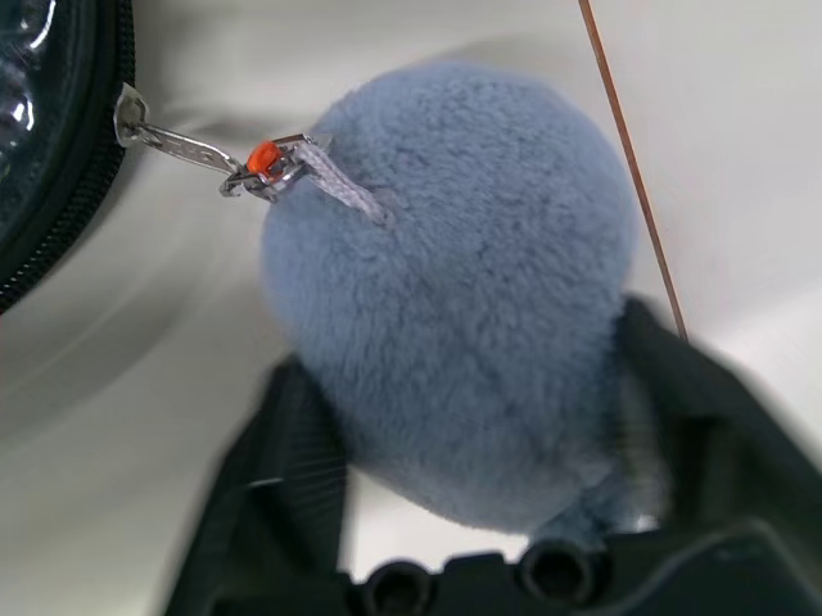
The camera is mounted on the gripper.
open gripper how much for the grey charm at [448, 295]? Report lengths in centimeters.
About 5.7 cm.
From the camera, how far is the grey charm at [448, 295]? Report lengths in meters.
Roughly 0.079 m.
